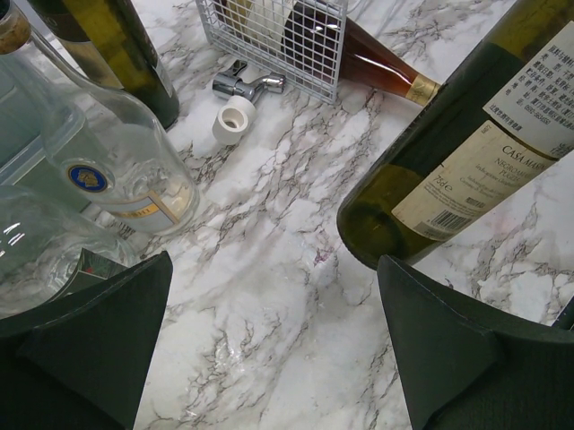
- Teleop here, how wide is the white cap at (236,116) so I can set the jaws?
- 3.6 cm
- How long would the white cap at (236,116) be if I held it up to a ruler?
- 5.8 cm
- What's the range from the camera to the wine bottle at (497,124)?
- 16.7 cm
